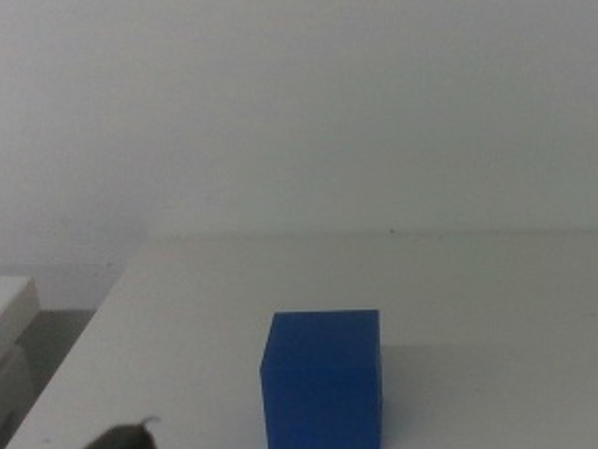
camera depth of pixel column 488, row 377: 48 centimetres
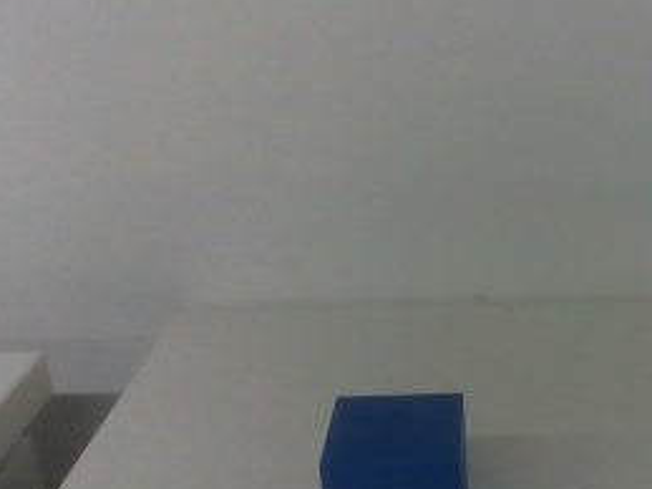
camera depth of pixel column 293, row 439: 52 centimetres
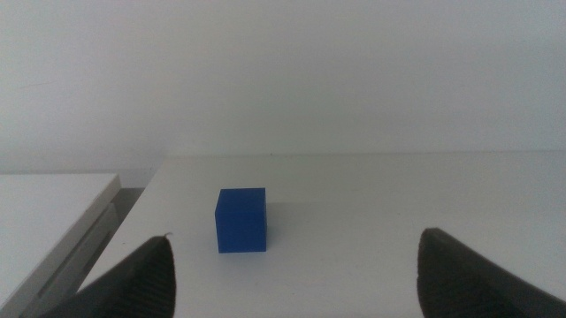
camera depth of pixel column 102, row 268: 41 centimetres
